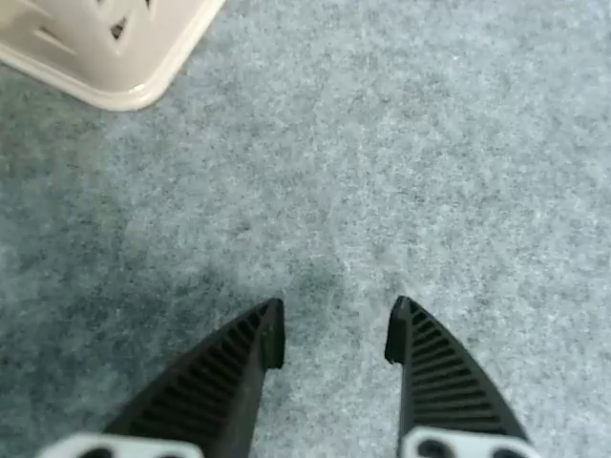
point column 576, row 107 depth value (m) = 0.185
far object point column 531, row 343 vs point column 551, row 74 = point column 551, row 74
camera-to-point column 332, row 422 distance (m) = 0.138
point column 559, row 292 distance from lens (m) = 0.161
point column 539, row 260 camera range (m) = 0.164
